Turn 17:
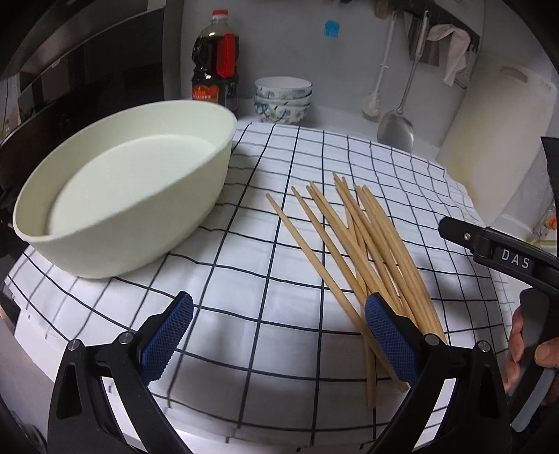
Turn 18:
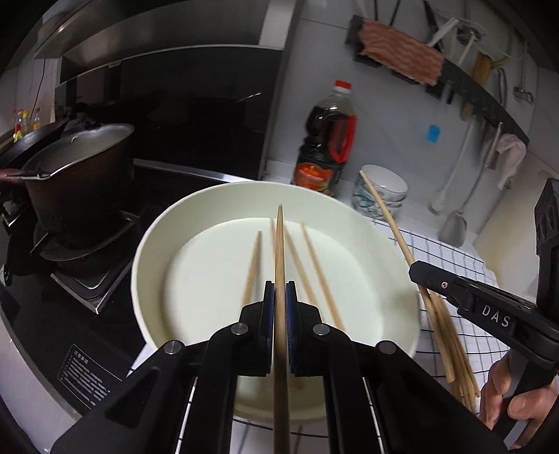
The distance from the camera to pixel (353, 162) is 47.1 centimeters.
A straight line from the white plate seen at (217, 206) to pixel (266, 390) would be 22.6 centimeters long.
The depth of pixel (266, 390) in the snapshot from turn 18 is 14.4 centimeters.
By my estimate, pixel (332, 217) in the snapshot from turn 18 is 30.8 centimeters from the camera.
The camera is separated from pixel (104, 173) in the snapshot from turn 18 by 17.7 centimeters.
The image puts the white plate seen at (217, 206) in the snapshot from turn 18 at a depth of 27.8 centimeters.
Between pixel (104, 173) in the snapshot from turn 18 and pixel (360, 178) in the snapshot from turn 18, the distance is 43.9 centimeters.
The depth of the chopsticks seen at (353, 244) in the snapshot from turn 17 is 19.8 centimeters.
